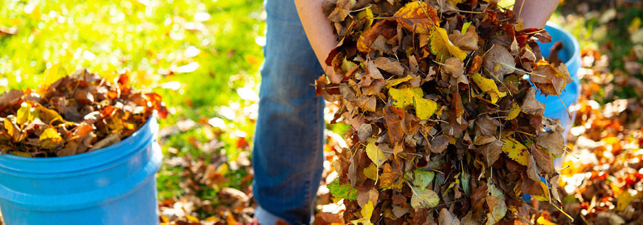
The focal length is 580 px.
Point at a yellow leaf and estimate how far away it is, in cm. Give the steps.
Location: (413, 101)
Opposite edges: (388, 89), (434, 111)
Size in pixels = sqrt((434 - 388)^2 + (111 - 89)^2) = 51 px
Physical size: about 7.9 cm
Distance from the camera = focal length * physical size / size in pixels = 580 * 7.9 / 51 = 89.8 cm
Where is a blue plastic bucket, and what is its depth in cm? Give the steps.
Location: (571, 87)
Opposite edges: (559, 167), (563, 28)
Size in pixels = sqrt((563 - 559)^2 + (167 - 28)^2) = 139 px
Physical size: about 32.1 cm
Distance from the camera = focal length * physical size / size in pixels = 580 * 32.1 / 139 = 133.9 cm
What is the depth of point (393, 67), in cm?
92.6
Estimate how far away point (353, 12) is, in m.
0.997
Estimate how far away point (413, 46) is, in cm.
94.9
